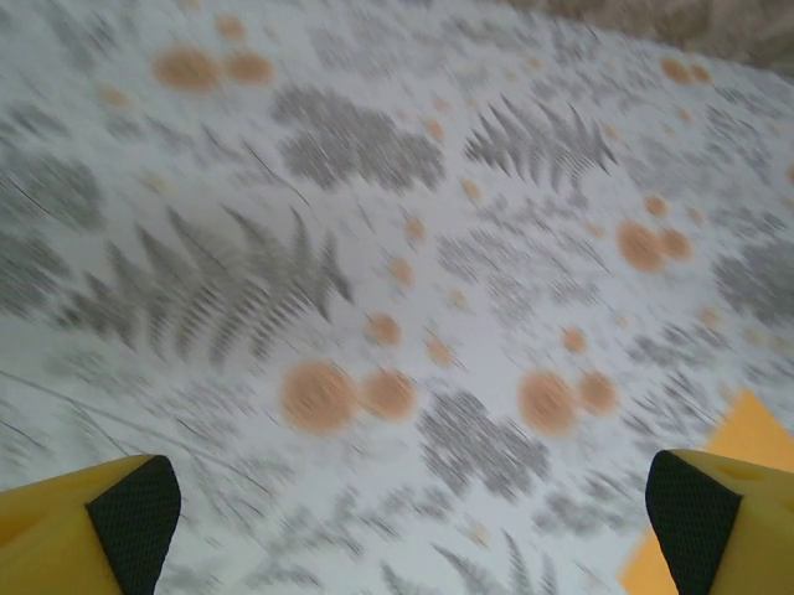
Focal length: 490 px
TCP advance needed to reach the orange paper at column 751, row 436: 0.21 meters
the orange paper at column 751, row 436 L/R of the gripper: right
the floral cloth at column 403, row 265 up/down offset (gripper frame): 0.05 meters down
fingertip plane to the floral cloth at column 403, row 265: 0.23 meters
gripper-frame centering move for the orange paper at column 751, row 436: 0.26 meters to the right and 0.18 meters down
